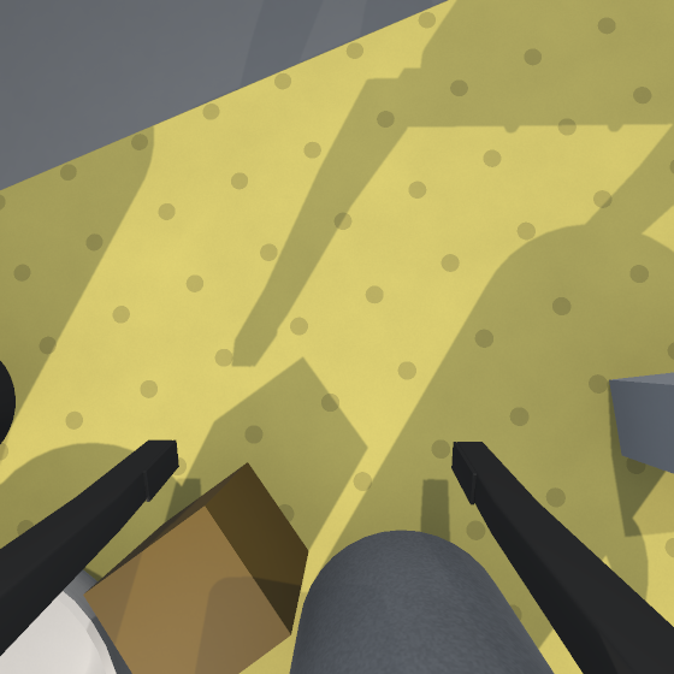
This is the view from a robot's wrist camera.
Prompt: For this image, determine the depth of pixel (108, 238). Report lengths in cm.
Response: Approximately 15.0 cm

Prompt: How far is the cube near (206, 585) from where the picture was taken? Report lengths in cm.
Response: Approximately 9.9 cm

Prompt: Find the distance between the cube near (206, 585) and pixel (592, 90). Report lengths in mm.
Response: Approximately 230 mm

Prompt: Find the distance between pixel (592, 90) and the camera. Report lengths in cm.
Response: Approximately 14.7 cm

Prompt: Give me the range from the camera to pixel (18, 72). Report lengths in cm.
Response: Approximately 90.5 cm

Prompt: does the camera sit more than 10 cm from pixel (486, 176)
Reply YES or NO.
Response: YES

